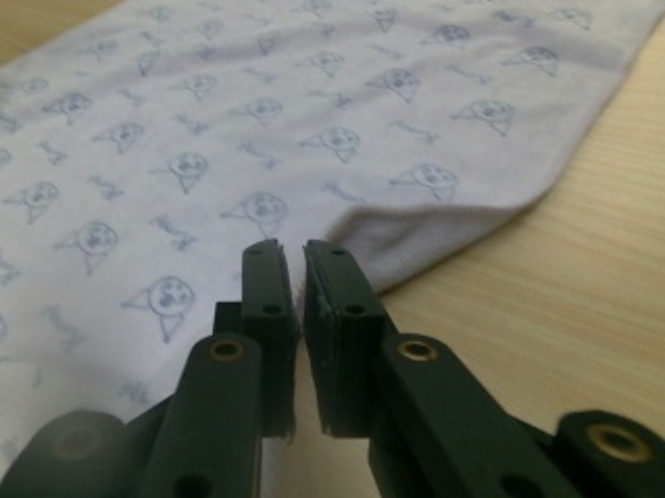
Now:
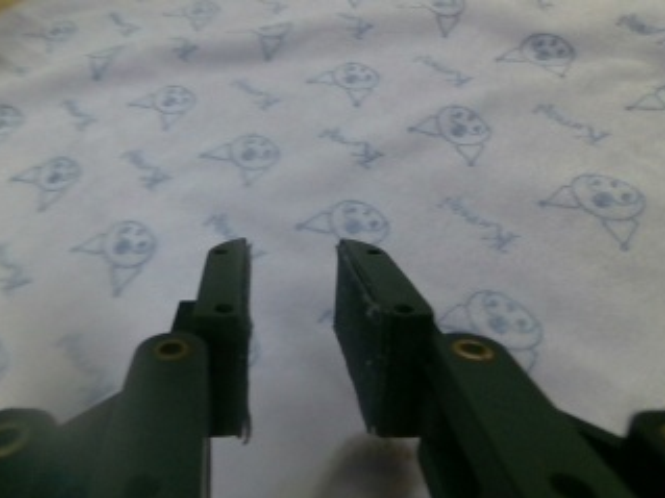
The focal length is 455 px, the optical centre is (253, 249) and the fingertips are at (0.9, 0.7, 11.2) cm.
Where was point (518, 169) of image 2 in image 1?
[437, 101]
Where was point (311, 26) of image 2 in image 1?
[293, 31]
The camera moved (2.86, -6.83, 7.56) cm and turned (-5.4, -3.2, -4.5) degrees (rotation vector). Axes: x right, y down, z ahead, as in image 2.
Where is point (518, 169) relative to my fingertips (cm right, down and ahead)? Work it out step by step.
In image 1: (437, 101)
Lens distortion: small
Corrected for the turn = (437, 101) rotated by (5.4, 3.2, 4.5) degrees = (488, 64)
Parallax in y = 64 − 169 = -105 px
Pixels from centre = 64 − 249 = -185 px
Depth = (focal length × move down − pixels from centre × move ahead) / parallax = (455 × (-6.83) − (-185) × 7.56) / (-105) = (-3107.65 − (-1398.6)) / (-105) = -1709.05 / (-105) = 16.3 cm
Right of the camera = (x − centre x) × depth / focal length = (518 − 253) × 16.3 / 455 = 9.5 cm
Down from the camera = (y − centre y) × depth / focal length = (169 − 249) × 16.3 / 455 = -2.9 cm
From the fingertips = (right, down, depth) − fingertips = (9.5, -2.9, 16.3) − (0.9, 0.7, 11.2) = (8.6, -3.6, 5.1) cm
Would the fingertips close on that exact spot? no
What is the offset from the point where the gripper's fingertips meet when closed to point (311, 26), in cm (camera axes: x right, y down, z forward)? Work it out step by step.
In image 1: (293, 31)
Lens distortion: small
Corrected for the turn = (293, 31) rotated by (5.4, 3.2, 4.5) degrees = (341, -21)
Parallax in y = -21 − 26 = -47 px
Pixels from centre = -21 − 249 = -270 px
Depth = (focal length × move down − pixels from centre × move ahead) / parallax = (455 × (-6.83) − (-270) × 7.56) / (-47) = (-3107.65 − (-2041.2)) / (-47) = -1066.45 / (-47) = 22.7 cm
Right of the camera = (x − centre x) × depth / focal length = (311 − 253) × 22.7 / 455 = 2.9 cm
Down from the camera = (y − centre y) × depth / focal length = (26 − 249) × 22.7 / 455 = -11.1 cm
From the fingertips = (right, down, depth) − fingertips = (2.9, -11.1, 22.7) − (0.9, 0.7, 11.2) = (2.0, -11.8, 11.5) cm
Would the fingertips close on that exact spot? no
